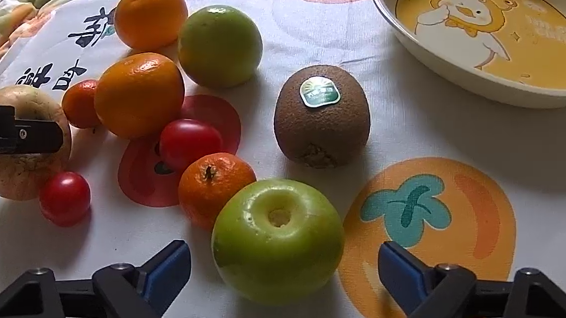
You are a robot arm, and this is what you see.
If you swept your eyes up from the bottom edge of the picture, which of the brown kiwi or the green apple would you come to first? the green apple
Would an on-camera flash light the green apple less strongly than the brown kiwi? no
